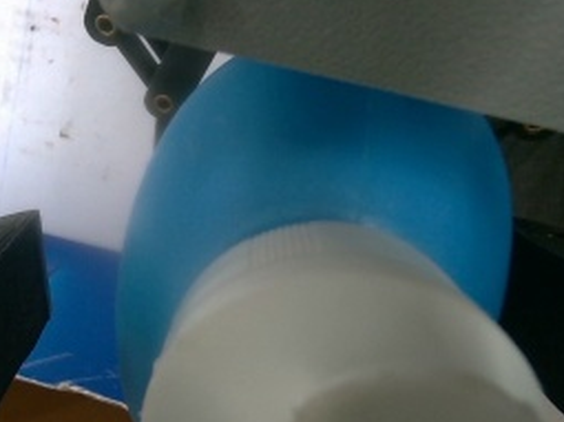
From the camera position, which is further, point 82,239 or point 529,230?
point 82,239

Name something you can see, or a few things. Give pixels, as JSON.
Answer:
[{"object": "white cap", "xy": [319, 365]}]

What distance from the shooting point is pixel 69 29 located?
1.022 feet

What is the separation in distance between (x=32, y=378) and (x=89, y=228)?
164 millimetres

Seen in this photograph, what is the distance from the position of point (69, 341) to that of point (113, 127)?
16.1 centimetres

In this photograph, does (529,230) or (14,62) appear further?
(14,62)

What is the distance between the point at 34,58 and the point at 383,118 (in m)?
0.326

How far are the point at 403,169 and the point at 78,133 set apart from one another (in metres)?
0.313

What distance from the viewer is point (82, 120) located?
0.329m

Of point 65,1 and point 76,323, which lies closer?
point 76,323

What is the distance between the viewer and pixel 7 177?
13.19 inches

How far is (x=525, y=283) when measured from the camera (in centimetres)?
9.3

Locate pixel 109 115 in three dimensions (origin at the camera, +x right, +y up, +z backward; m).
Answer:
(-0.124, 0.069, -0.330)

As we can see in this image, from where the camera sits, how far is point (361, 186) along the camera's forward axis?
0.226 ft

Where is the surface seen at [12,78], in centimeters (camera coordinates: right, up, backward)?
(-19.3, 9.6, -31.7)

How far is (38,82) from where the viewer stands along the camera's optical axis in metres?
0.319

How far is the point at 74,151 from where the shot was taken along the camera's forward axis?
1.097 ft

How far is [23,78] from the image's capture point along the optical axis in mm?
317
